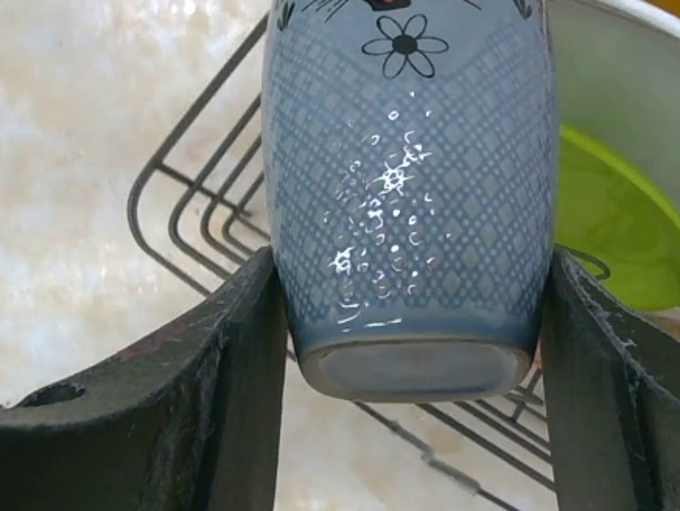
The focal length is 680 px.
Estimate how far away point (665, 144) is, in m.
0.253
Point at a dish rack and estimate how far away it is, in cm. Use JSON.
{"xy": [217, 234], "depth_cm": 34.8}
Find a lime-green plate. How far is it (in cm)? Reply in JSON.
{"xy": [624, 232], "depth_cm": 26.9}
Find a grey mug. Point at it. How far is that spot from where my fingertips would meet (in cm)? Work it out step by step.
Where the fingertips would meet: at (421, 269), depth ~ 14.9 cm
Grey mug: at (408, 117), depth ~ 11.7 cm
Ahead = object depth - fingertip depth = 11.7 - 14.9 = -3.2 cm
Right of the fingertips ~ -0.1 cm
Down from the fingertips ~ -3.1 cm
Distance = sqrt(ahead**2 + right**2 + down**2) = sqrt((-3.2)**2 + (-0.1)**2 + (-3.1)**2) = 4.5 cm
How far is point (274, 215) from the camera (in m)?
0.126
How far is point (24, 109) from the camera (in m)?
0.342
